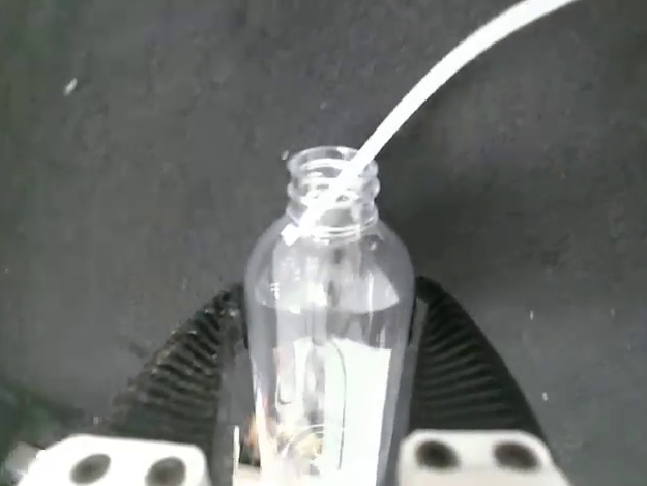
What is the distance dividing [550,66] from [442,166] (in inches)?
1.28

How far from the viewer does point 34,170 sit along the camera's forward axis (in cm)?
13.5

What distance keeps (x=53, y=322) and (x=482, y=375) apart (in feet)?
0.498

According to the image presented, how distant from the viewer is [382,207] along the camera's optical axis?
0.131 meters

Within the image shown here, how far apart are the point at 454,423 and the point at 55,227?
12.9cm

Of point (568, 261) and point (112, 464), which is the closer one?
point (112, 464)

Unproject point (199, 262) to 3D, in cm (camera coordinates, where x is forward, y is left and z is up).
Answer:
(14.9, 4.0, -0.6)

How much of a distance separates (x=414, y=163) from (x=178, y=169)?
0.065 m

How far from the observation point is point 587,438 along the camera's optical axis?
0.181 meters

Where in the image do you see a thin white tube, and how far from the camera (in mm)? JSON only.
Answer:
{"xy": [451, 56], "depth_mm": 107}

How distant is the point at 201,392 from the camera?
0.307 feet

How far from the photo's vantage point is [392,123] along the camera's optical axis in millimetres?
117

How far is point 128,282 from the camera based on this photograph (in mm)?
157

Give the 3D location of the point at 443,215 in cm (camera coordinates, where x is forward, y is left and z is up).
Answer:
(13.1, -3.3, 0.8)

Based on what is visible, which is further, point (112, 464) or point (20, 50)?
point (20, 50)

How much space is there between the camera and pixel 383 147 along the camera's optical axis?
0.121 metres

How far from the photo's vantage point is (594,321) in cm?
14.8

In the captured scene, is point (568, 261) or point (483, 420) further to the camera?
point (568, 261)
